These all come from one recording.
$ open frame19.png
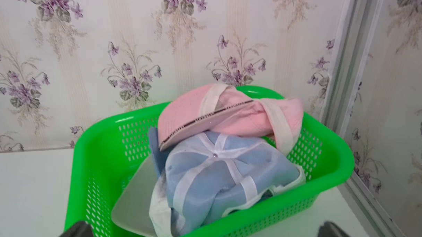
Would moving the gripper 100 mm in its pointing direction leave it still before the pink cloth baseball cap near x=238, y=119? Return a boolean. true
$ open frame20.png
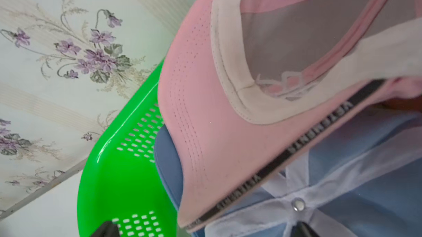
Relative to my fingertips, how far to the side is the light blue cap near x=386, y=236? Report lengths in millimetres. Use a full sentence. Compared with the fingertips, the light blue cap near x=386, y=236 sits off to the side by 86 mm right.
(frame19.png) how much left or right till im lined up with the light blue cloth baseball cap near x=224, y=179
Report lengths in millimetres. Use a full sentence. Relative to the jaws, the side-to-side position of the light blue cloth baseball cap near x=224, y=179 is 28 mm right.
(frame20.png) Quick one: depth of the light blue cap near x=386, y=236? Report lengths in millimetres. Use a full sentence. The camera sees the light blue cap near x=386, y=236 at a depth of 107 mm.
